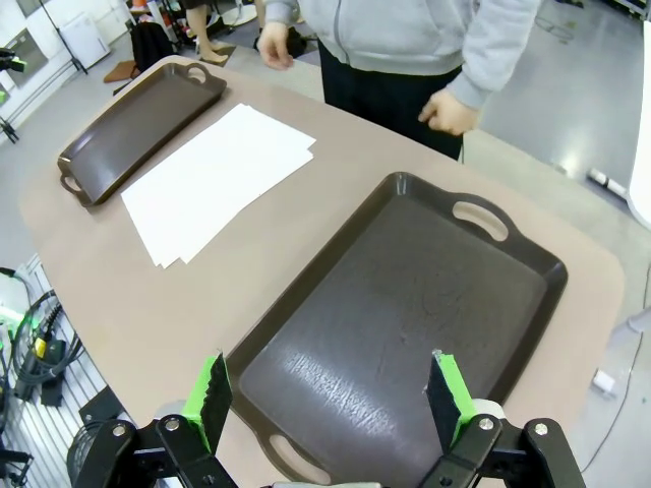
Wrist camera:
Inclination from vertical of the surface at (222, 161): 90°
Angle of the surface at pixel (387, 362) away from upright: 89°
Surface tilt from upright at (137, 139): 89°
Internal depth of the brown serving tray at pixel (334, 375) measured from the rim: 0.8 inches
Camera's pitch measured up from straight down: 31°
